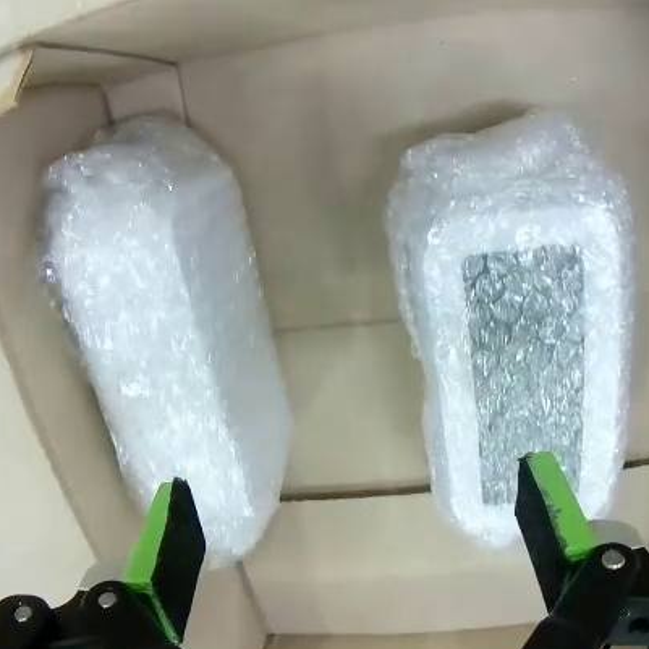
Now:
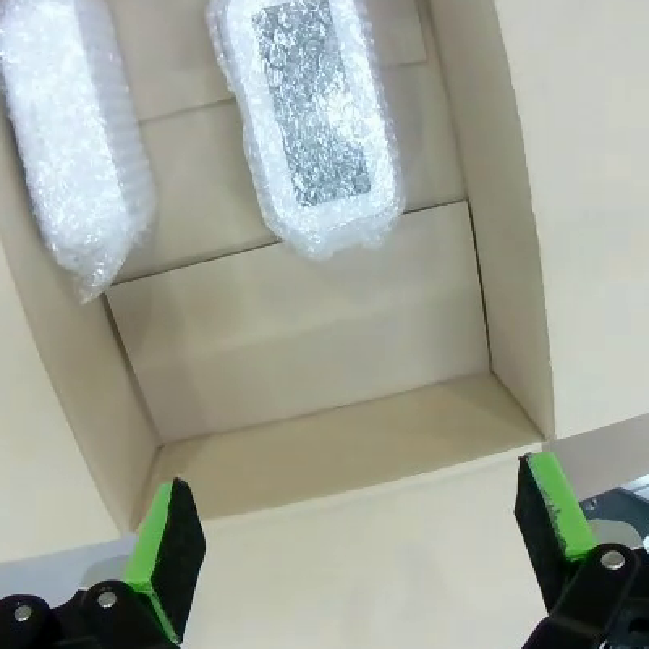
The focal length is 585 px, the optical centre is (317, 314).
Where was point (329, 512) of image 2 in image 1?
out of view
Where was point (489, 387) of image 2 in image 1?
hidden
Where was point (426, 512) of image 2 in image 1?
out of view
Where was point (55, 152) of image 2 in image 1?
[160, 442]
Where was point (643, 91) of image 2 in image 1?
out of view
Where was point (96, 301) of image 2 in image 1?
hidden
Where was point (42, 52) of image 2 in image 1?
[131, 306]
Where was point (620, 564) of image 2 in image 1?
on the gripper
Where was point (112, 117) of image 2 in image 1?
[241, 379]
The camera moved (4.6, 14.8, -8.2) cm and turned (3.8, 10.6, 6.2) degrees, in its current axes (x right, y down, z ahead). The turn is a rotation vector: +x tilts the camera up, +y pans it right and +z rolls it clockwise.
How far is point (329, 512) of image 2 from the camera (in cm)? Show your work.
Same point in image 1: out of view, so can't triangulate
Depth ≈ 32.0 cm
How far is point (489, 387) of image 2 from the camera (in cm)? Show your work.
Same point in image 1: hidden, so can't triangulate
Depth ≈ 38.4 cm
